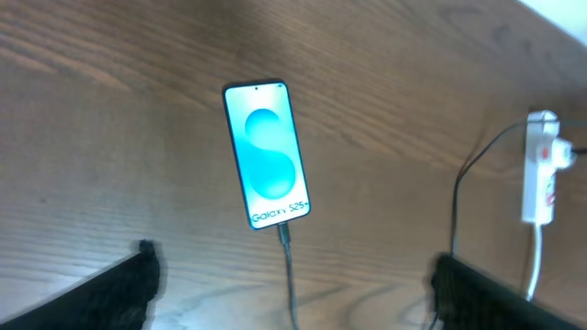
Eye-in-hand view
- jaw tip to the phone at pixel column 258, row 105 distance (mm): 255
